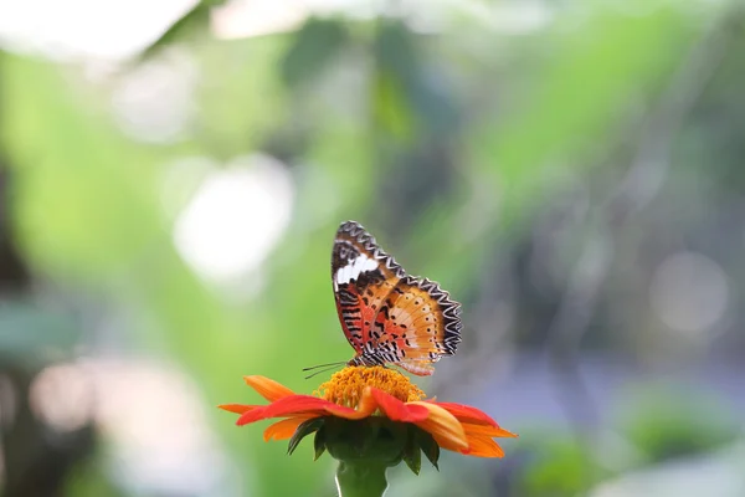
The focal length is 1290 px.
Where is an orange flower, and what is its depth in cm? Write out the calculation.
Location: (374, 404)
Opposite edges: (220, 406), (513, 434)
Span in the image = √((513 - 220)² + (434 - 406)²) = 294 px
Physical span ≈ 7.2 cm
Distance = focal length × physical span / span in the image = 1290 × 7.2 / 294 = 31.6 cm
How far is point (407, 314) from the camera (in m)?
0.360
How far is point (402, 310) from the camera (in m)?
0.360
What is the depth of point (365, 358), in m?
0.359
